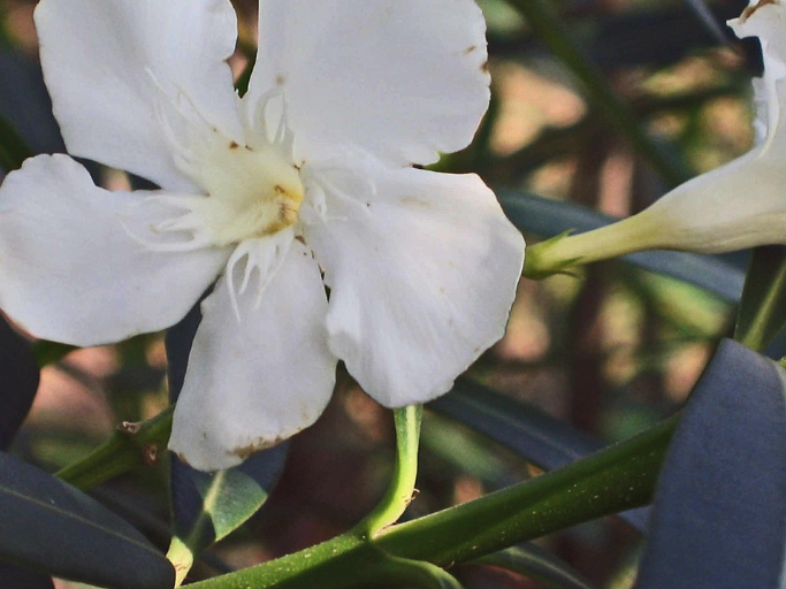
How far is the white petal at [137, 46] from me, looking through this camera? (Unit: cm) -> 12.7cm
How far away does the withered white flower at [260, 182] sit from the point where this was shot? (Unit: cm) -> 13.4cm
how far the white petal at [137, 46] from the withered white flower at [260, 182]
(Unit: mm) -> 15mm
